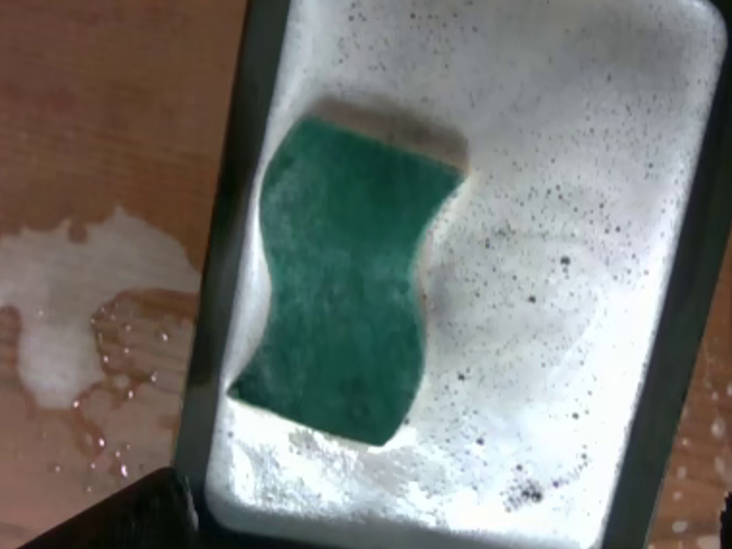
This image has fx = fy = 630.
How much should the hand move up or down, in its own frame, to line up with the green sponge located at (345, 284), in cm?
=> down by 3.2
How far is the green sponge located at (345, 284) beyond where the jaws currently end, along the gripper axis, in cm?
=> 14.2
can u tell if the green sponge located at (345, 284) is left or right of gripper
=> left
